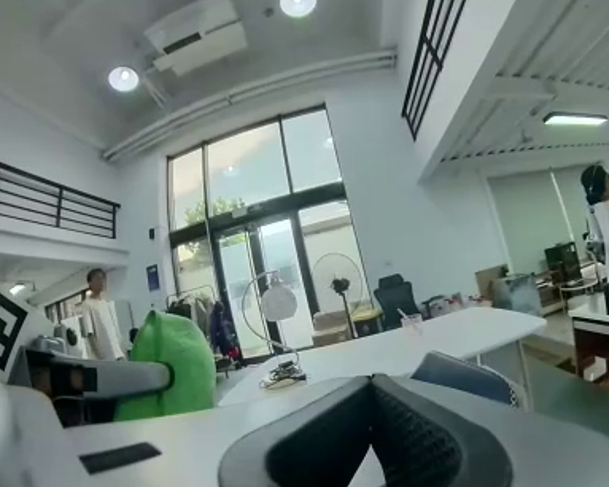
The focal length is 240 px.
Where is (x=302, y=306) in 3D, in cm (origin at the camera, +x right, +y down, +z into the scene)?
(-4.7, 102.2, 392.7)

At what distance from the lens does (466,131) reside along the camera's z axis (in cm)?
253.2

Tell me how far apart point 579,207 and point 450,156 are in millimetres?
2844

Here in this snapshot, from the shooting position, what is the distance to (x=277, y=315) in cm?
85.1

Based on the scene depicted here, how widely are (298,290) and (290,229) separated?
1020 mm

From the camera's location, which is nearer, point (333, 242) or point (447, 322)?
point (447, 322)

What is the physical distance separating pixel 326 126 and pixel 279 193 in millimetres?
1507

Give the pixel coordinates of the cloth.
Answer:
[172, 363]

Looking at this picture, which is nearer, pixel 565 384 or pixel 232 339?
pixel 565 384

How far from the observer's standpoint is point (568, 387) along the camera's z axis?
74.8cm

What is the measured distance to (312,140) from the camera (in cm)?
429.1

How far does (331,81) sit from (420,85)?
1.929m

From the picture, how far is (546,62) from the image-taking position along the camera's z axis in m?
1.229

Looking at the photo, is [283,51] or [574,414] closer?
[574,414]

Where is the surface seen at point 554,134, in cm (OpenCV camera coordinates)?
(380.6, -189.6, 236.7)

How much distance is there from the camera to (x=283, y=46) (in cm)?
395.5

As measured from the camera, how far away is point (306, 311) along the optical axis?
3901mm

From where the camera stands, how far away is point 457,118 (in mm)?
1911
